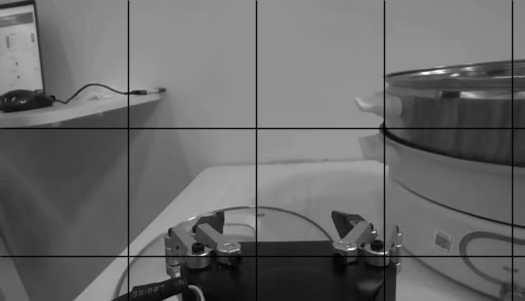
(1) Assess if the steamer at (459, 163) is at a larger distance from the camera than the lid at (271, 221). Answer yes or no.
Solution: No.
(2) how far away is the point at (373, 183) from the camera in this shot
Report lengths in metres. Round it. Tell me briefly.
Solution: Roughly 0.54 meters from the viewpoint.
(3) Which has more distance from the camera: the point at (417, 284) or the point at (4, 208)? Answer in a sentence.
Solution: The farther one is the point at (4, 208).
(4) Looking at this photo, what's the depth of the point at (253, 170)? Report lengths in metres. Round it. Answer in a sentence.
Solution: Its depth is about 0.67 meters.
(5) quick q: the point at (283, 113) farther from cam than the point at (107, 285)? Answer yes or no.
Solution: Yes.
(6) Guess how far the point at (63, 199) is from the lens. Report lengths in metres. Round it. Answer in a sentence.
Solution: It's roughly 0.85 meters from the lens.
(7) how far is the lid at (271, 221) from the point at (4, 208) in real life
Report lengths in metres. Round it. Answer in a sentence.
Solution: It's about 1.00 meters.
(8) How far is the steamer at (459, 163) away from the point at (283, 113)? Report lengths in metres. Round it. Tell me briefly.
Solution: About 0.47 meters, straight-line.
